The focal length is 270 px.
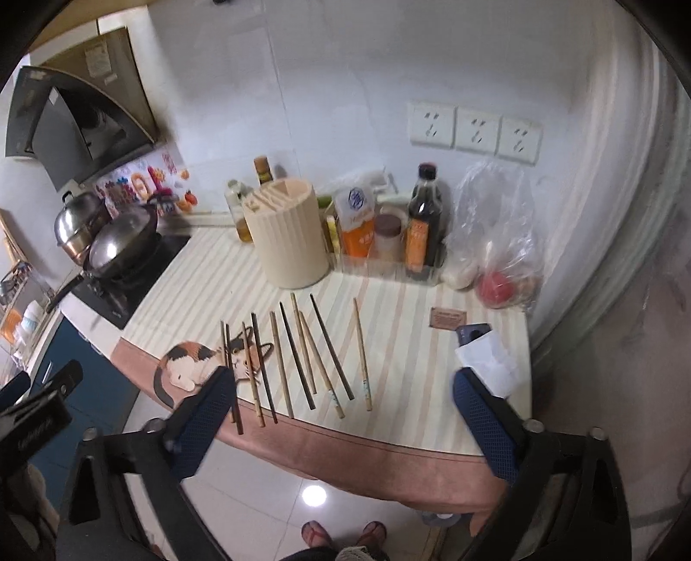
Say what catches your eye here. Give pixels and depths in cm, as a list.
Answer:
- bench [207,276]: 64.5 cm
- beige holder [290,240]: 47.7 cm
- chopsticks [296,358]: 46.9 cm

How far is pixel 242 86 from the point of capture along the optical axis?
42.5 cm

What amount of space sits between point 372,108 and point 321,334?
1.473 feet

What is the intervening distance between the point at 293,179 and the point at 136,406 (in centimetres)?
163.9

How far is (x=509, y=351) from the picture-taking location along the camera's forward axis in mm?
422

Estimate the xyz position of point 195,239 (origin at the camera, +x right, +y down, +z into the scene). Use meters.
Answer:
(-0.484, -0.175, 0.770)

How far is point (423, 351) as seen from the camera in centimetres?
45.1

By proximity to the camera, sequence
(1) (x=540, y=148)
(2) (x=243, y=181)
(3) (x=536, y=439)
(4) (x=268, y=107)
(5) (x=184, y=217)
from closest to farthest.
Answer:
(3) (x=536, y=439) → (1) (x=540, y=148) → (4) (x=268, y=107) → (2) (x=243, y=181) → (5) (x=184, y=217)

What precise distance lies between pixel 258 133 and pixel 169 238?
550 millimetres

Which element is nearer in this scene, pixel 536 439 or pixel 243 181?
pixel 536 439

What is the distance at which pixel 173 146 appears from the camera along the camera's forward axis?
0.588m

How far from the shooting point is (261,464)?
969 mm

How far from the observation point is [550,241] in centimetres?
41.4

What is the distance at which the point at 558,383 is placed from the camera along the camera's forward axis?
43.5 centimetres

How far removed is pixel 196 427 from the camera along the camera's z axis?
76mm

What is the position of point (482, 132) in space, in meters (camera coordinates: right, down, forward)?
(0.262, -0.301, 0.383)

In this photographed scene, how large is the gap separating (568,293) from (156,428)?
0.631m

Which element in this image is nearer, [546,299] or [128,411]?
[546,299]
